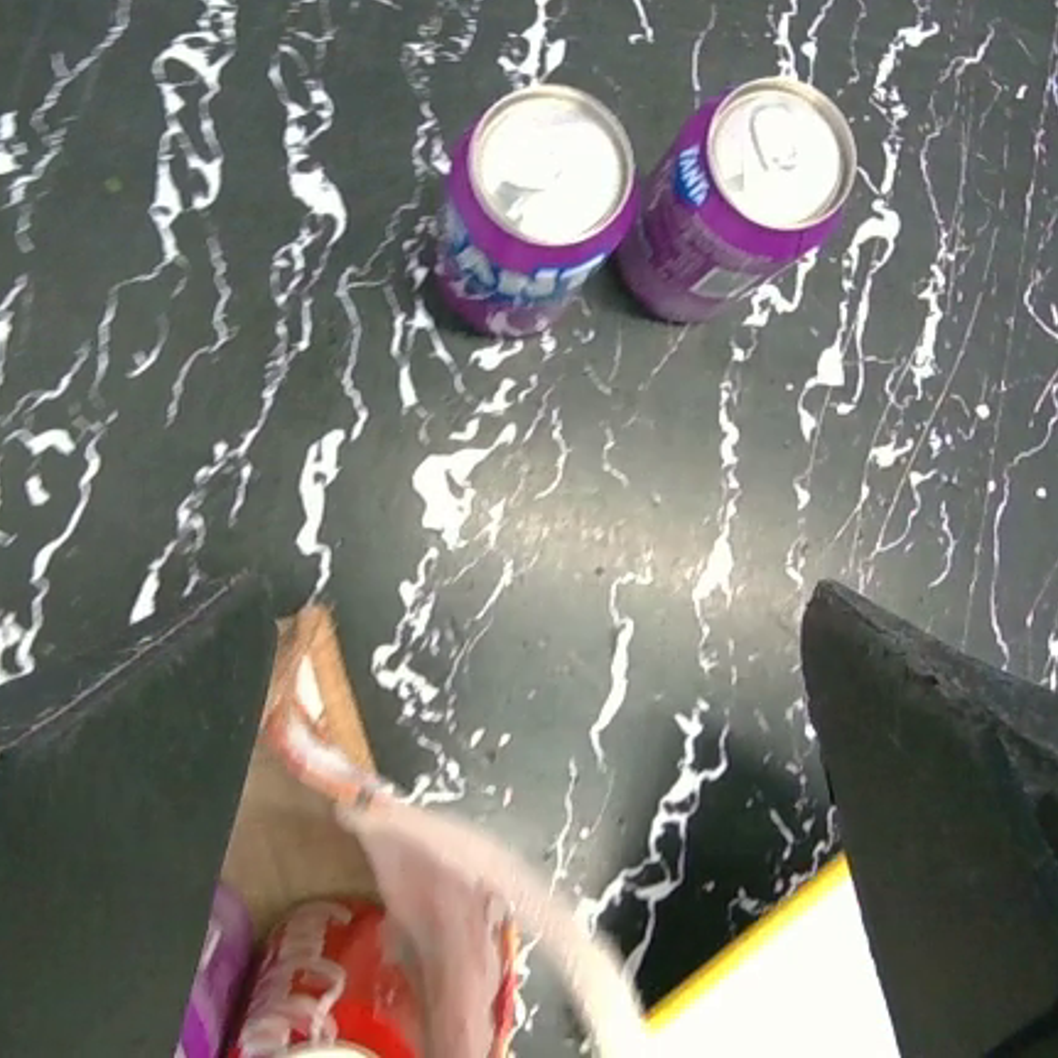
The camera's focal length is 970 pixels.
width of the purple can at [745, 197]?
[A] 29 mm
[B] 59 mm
B
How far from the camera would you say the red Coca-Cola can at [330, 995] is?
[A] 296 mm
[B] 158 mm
A
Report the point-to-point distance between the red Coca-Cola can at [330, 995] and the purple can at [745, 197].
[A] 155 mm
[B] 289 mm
B
